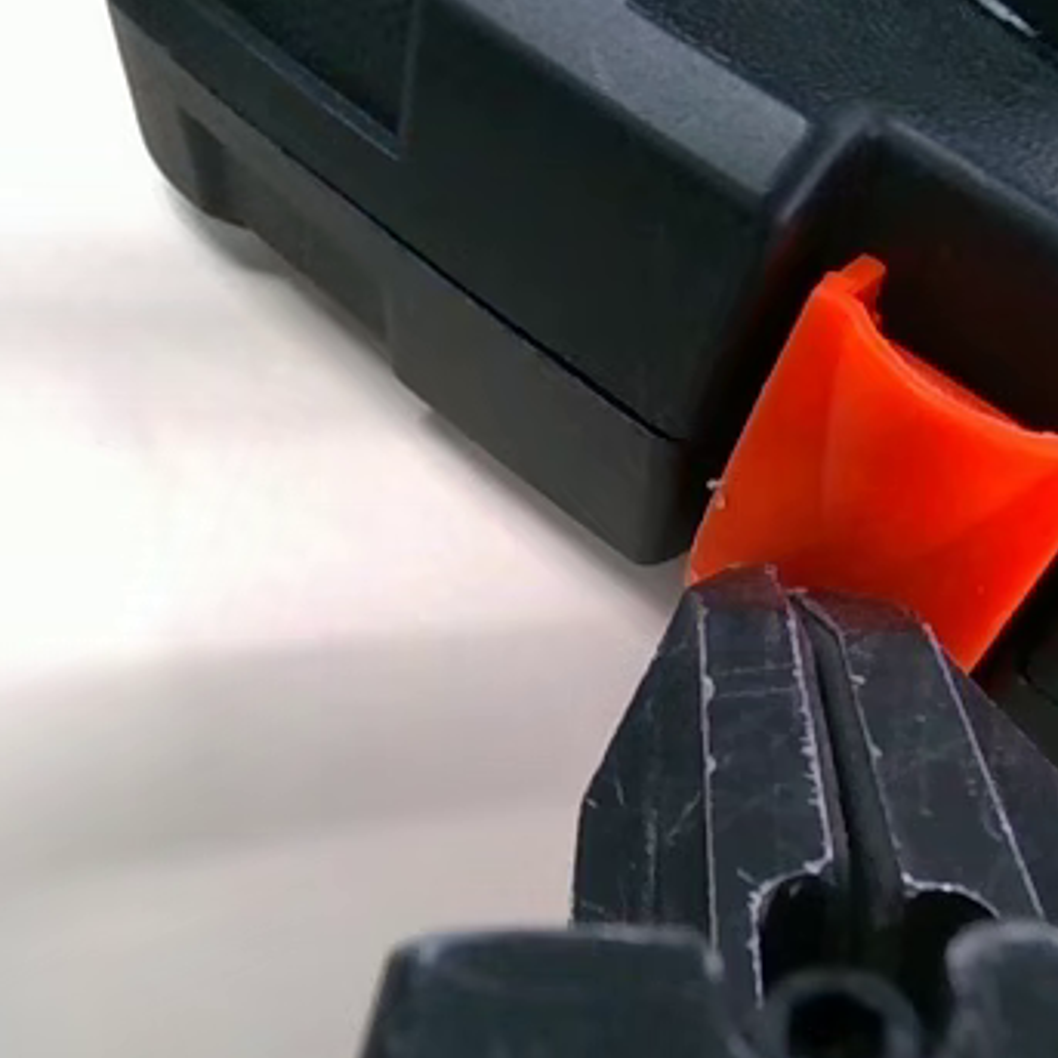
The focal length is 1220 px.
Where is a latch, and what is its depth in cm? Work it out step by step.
Location: (914, 479)
Endpoints: (755, 403), (1038, 580)
Size in the image = √((1038 − 755)² + (580 − 403)²) = 334 px
Real size ≈ 2.5 cm
Distance = focal length × real size ÷ size in the image = 1220 × 2.5 ÷ 334 = 9.1 cm
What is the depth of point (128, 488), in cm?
12.7
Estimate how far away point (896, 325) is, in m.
0.10
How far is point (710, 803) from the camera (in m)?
0.07
